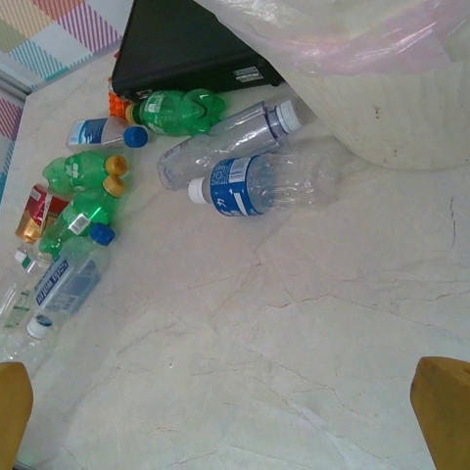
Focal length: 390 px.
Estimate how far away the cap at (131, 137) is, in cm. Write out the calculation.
Real size ≈ 3.5 cm
Opposite edges: (123, 137), (148, 137)
Apparent size = 148 - 123 = 25 px
Depth = focal length · real size / apparent size = 390 · 3.5 / 25 = 54.6 cm
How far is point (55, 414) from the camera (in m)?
0.54
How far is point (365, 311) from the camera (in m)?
0.35
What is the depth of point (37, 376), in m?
0.59
